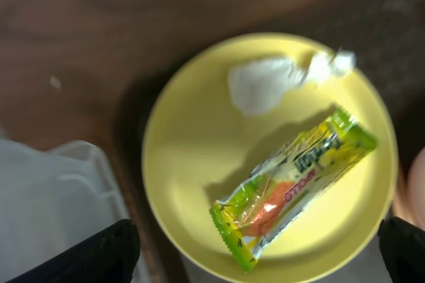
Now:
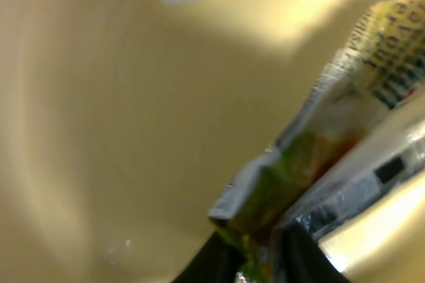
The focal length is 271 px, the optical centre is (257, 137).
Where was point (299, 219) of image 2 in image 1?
moved
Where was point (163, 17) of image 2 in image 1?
[250, 124]
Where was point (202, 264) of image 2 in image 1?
on the gripper
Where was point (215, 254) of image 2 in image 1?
on the gripper
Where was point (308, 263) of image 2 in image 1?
on the gripper
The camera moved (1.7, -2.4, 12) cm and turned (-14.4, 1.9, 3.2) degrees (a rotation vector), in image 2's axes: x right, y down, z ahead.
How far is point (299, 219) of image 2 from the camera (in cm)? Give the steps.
In image 1: it moved, so can't triangulate
Estimated depth ≈ 7.8 cm
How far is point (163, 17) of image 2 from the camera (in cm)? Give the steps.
In image 1: (250, 124)
Lens distortion: small
Without the rotation = (250, 124) rotated by (14.4, -1.9, -3.2) degrees = (238, 54)
Shift in x = 238 - 163 = 75 px
Pixels from centre = 238 - 257 = -19 px
Depth = (focal length · move right - pixels from centre · move ahead) / shift = (271 · 1.7 - (-19) · 12) / 75 = (460.7 - (-228)) / 75 = 688.7 / 75 = 9.2 cm
